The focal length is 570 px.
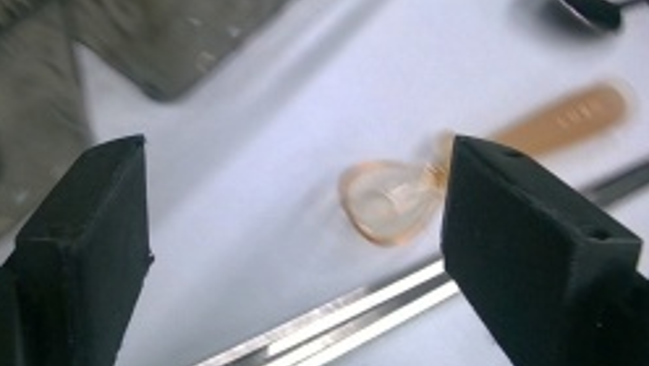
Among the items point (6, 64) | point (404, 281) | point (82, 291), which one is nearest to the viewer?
point (82, 291)

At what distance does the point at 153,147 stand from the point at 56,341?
130 mm

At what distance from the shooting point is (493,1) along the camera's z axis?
0.262 meters

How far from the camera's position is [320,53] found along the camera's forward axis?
0.744 feet

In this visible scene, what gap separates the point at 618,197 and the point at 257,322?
140 mm

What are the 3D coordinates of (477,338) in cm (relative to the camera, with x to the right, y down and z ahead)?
(4.6, 4.7, 18.5)

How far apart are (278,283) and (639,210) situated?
0.136 m

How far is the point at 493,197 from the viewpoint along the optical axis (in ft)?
0.297

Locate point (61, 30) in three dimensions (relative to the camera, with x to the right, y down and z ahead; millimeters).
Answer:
(-64, -37, 129)

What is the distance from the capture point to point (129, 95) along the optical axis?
0.199 metres

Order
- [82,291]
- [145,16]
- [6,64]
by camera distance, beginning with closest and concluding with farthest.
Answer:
[82,291] → [6,64] → [145,16]

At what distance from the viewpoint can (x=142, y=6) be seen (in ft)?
0.530

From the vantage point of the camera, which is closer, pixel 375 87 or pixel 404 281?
pixel 404 281

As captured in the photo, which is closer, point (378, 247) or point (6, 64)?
point (6, 64)

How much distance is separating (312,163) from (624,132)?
5.02 inches

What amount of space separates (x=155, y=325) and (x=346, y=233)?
68 mm

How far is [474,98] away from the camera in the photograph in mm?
232

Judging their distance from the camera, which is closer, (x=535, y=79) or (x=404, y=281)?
(x=404, y=281)

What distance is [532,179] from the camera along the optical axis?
0.089 metres

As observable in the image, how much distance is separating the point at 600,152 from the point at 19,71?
0.677ft

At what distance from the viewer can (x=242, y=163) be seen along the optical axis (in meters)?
0.196

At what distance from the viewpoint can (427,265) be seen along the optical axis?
19.3cm

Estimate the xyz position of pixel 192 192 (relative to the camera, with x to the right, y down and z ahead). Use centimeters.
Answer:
(-4.4, 0.3, 18.6)
